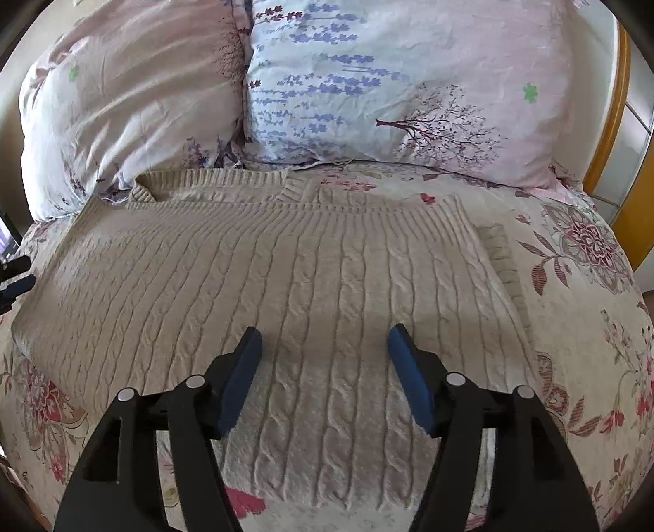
So how far away from us is the sweater at 285,266 in this picture (cm)? Approx. 15.0 centimeters
Has pixel 487,318 got more than 9 centimeters of space between it and the camera? Yes
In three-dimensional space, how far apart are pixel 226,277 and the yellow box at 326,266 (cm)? Not found
